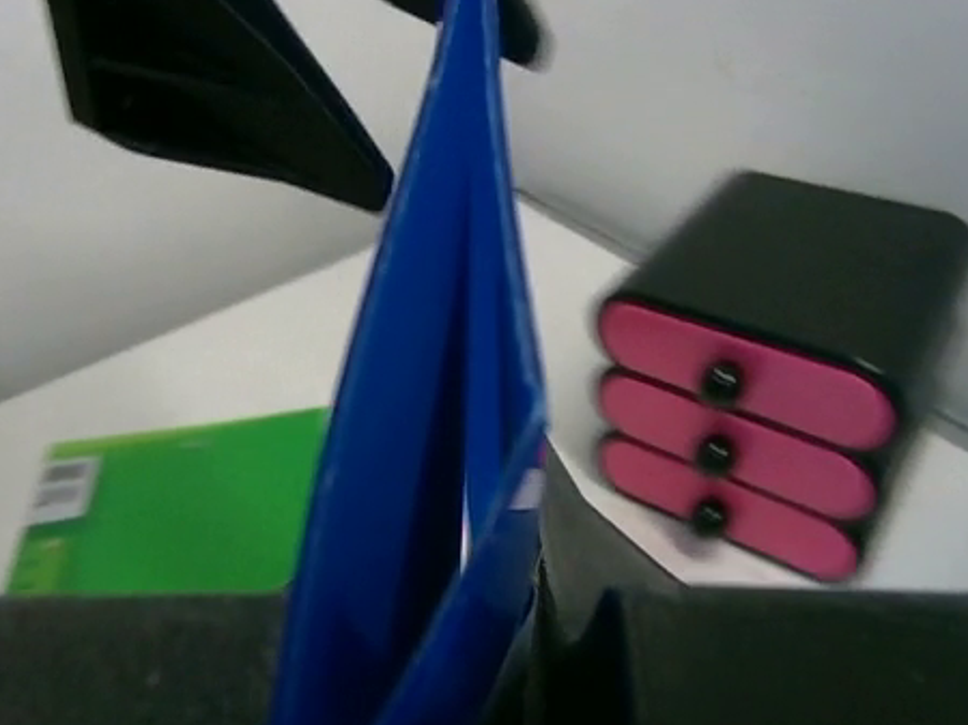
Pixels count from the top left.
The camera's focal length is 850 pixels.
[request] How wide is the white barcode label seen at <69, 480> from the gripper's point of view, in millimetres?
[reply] 46 millimetres or so.
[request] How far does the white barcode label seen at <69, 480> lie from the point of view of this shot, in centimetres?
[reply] About 66.5 centimetres.
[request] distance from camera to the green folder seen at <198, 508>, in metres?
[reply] The depth is 0.641 metres.
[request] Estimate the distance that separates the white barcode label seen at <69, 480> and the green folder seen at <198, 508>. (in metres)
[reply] Just about 0.114 metres.
